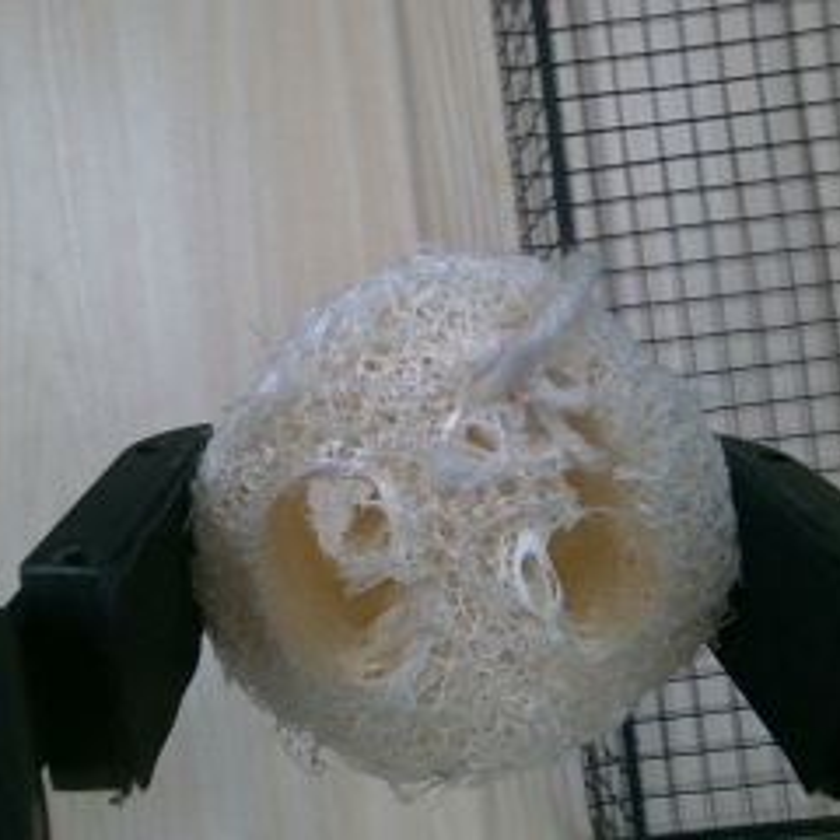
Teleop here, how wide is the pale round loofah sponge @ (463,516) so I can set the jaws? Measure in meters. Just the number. 0.052
